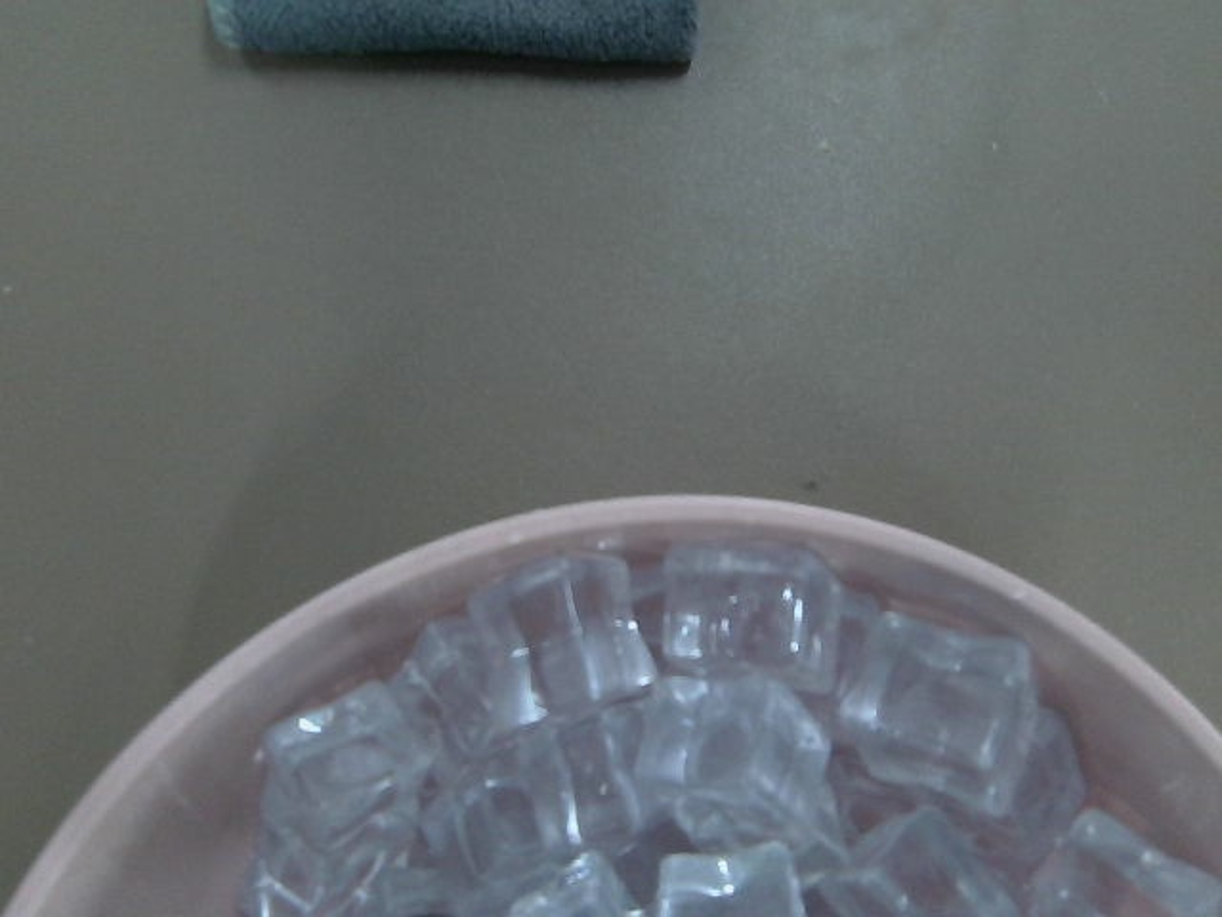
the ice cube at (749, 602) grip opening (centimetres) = 2.8
